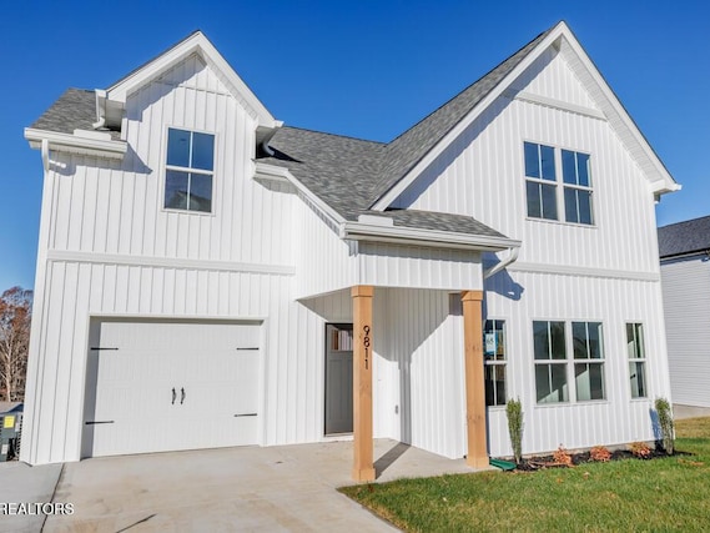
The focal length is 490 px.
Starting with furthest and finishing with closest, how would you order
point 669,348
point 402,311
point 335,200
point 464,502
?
point 669,348, point 402,311, point 335,200, point 464,502

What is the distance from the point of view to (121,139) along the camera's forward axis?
8.89m

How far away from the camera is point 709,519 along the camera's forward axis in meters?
5.47

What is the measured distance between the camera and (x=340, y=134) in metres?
14.0

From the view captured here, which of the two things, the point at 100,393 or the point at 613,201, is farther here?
the point at 613,201

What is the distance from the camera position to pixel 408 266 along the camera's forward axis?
7.64m

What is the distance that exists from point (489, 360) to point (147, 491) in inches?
232

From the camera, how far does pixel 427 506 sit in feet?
19.0

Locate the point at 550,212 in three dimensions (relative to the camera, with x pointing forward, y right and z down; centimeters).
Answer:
(1026, 411, -112)

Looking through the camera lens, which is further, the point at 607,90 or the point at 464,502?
the point at 607,90

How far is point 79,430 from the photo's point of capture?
807cm

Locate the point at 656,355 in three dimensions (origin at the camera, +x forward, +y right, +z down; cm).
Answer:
(1068, 660, 193)

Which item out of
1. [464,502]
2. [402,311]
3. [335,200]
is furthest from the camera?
[402,311]

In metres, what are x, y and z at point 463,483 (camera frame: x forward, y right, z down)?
(6.78, 1.50, 3.00)

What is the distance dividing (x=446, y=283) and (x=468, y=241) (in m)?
0.77

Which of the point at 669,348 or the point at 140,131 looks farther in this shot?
the point at 669,348

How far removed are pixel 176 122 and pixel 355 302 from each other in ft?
17.0

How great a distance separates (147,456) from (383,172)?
6.95 metres

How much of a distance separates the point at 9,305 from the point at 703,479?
40275 mm

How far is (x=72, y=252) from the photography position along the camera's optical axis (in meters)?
8.33

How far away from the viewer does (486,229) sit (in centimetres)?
851

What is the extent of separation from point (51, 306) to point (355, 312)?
5.04 metres

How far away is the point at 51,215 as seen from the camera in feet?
27.2
